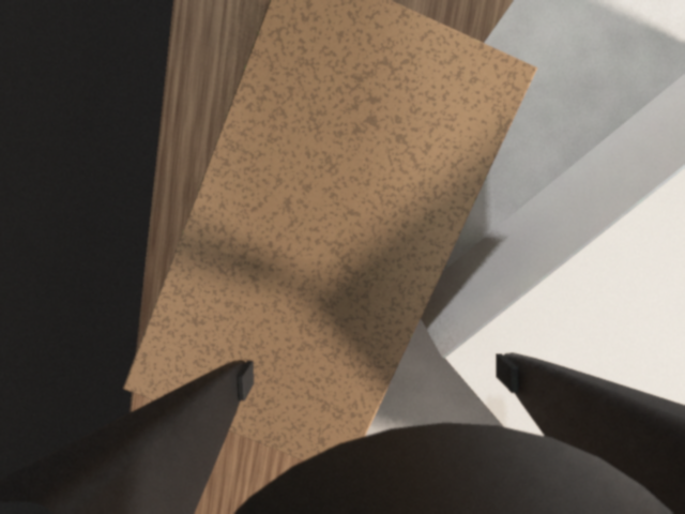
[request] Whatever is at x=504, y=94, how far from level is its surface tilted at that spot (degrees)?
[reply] 0
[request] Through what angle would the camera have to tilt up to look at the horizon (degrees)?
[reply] 82
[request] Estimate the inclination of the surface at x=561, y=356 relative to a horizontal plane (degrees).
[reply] 0
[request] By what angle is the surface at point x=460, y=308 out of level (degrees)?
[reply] 90
